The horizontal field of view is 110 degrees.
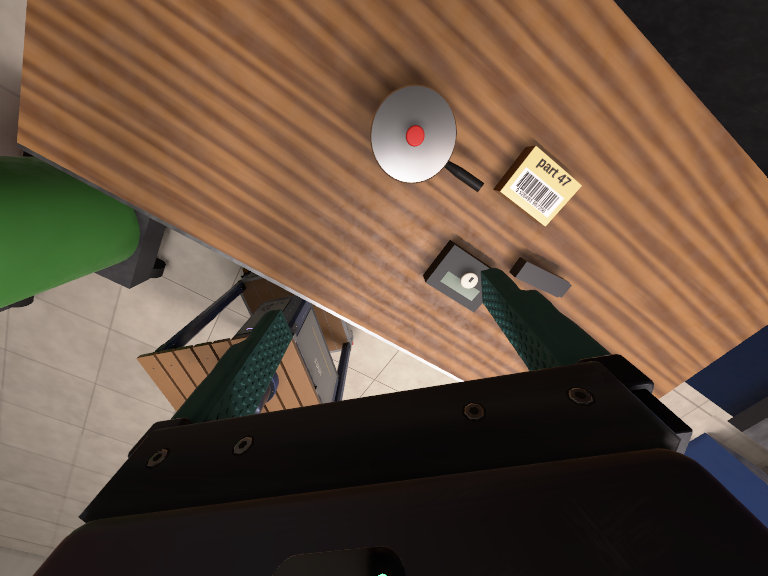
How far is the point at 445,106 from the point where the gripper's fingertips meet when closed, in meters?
0.531

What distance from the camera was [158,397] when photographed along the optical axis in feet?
7.099

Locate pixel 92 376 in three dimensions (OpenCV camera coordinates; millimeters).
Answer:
(-2229, 677, 2069)

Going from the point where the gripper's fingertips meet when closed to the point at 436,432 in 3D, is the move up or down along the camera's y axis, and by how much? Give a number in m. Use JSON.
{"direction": "down", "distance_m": 0.018}

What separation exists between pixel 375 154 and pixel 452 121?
163mm

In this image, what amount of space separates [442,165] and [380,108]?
0.538 feet

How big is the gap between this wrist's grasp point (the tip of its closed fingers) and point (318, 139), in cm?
64.9

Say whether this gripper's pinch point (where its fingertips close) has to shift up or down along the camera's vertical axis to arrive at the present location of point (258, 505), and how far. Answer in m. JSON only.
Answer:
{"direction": "down", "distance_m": 0.028}

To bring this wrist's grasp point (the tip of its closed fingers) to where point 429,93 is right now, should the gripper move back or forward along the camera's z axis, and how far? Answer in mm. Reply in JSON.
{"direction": "forward", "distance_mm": 362}

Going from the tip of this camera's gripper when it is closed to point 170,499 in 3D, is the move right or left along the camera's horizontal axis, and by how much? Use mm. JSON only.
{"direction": "left", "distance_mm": 40}

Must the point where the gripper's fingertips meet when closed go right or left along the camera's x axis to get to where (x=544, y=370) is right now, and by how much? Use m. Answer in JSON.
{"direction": "right", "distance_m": 0.037}

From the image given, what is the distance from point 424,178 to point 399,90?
0.165m

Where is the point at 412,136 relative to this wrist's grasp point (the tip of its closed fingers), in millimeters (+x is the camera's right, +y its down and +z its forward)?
(56, -298, 362)

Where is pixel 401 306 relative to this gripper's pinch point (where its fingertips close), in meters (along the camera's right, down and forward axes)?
(0.057, 0.049, 0.704)

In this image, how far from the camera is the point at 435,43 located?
0.585 metres

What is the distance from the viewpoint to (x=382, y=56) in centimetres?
59.4

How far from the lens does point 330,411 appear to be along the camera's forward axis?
63mm

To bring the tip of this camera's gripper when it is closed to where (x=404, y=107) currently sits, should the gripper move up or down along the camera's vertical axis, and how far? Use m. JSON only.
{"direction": "up", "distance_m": 0.358}

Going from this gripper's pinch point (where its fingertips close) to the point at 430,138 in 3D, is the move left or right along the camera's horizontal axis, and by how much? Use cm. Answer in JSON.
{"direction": "right", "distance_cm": 9.5}

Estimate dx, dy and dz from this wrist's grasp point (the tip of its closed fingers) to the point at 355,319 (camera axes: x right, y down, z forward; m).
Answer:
(-0.091, 0.092, 0.724)
